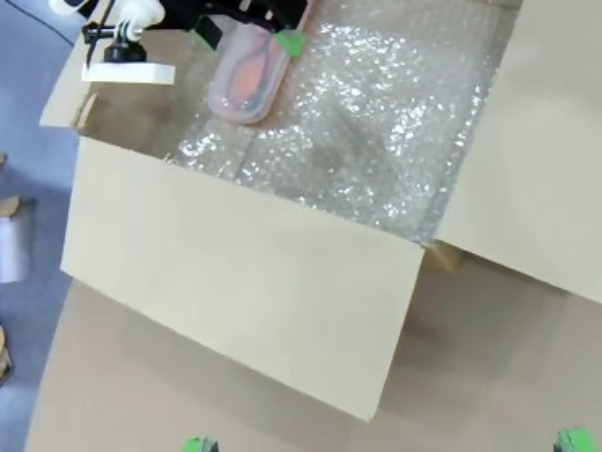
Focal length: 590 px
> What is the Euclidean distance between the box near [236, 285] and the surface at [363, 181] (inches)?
5.5 in
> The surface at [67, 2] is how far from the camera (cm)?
38.9 cm
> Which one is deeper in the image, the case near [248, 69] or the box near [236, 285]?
The case
